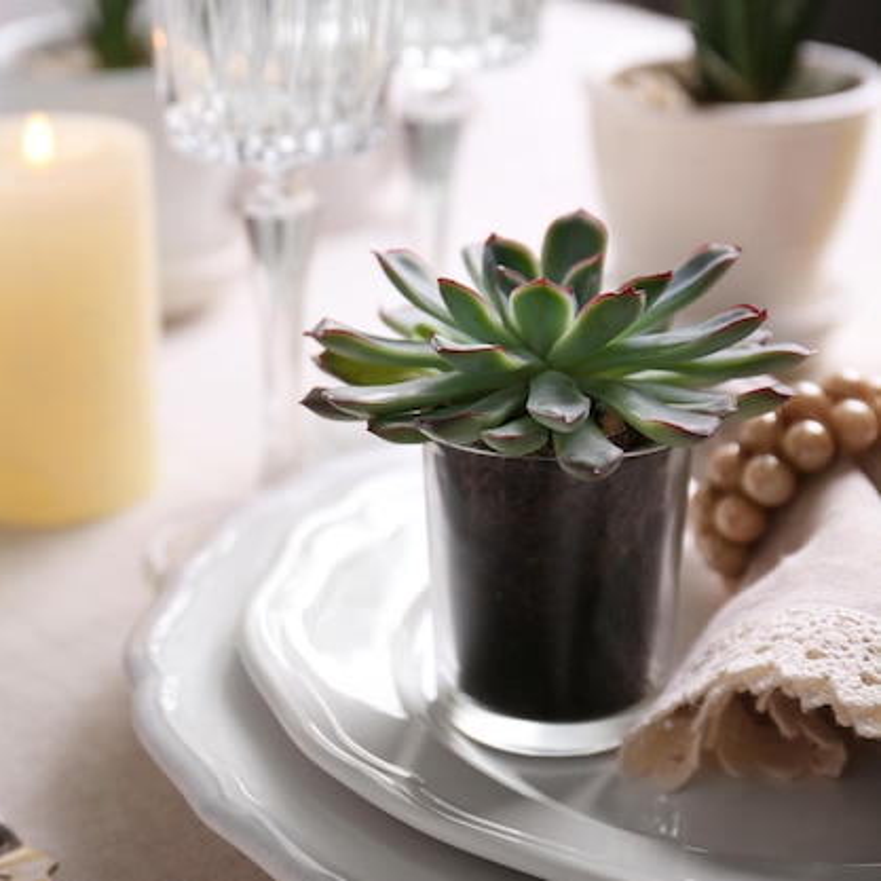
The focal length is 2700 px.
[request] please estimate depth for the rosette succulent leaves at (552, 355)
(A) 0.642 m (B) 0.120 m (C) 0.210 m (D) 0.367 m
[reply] (A)
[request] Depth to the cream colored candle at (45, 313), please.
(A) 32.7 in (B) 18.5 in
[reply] (A)
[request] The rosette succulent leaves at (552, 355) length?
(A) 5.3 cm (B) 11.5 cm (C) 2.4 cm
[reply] (B)
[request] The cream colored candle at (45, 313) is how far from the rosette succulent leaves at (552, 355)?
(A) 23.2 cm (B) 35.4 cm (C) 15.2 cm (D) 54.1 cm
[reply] (A)
